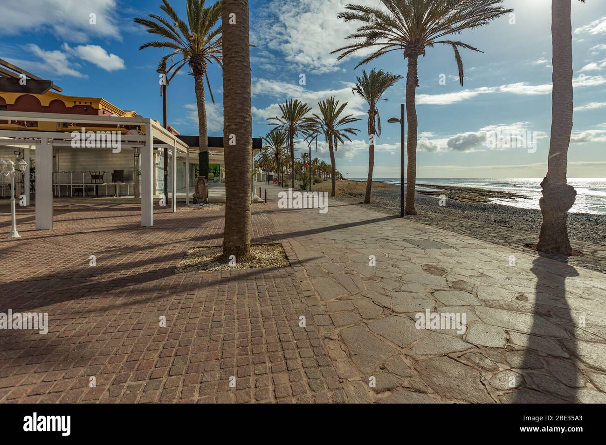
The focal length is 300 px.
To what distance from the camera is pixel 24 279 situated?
15.0 feet

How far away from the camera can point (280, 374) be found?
7.91 feet

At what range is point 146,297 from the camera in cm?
397

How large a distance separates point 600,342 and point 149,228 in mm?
10110

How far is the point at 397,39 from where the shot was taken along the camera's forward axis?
1359 cm

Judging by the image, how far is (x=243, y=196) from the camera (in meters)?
5.65

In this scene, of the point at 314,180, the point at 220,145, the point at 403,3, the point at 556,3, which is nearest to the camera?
the point at 556,3

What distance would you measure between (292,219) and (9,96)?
17.8m

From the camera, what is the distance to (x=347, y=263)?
5.78 metres

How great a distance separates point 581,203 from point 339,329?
33.2 m

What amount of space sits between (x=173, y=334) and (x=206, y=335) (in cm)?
34

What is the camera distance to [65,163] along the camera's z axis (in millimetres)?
20219

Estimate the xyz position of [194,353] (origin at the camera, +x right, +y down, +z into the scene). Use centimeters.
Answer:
(-96, 117, 268)

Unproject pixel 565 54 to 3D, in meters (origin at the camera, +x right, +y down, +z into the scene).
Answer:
(5.89, -3.77, 6.80)

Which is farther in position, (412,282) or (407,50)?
(407,50)

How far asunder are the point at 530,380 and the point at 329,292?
2416 mm

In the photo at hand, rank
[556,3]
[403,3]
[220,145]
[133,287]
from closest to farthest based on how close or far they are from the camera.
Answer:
1. [133,287]
2. [556,3]
3. [403,3]
4. [220,145]

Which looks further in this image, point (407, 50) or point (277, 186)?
point (277, 186)

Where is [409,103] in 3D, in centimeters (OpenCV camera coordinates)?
(479, -536, 1364)

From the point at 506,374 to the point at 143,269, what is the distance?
5182mm

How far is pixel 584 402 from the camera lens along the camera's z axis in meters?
2.13

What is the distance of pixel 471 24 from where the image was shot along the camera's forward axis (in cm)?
1241

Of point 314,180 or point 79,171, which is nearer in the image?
point 79,171
